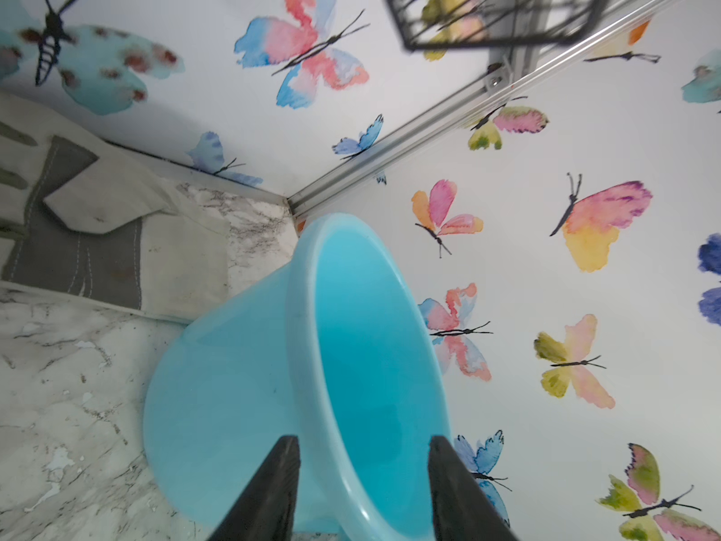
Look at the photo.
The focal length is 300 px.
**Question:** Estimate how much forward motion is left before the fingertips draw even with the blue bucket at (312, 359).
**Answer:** 40mm

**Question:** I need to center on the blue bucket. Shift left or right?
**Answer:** left

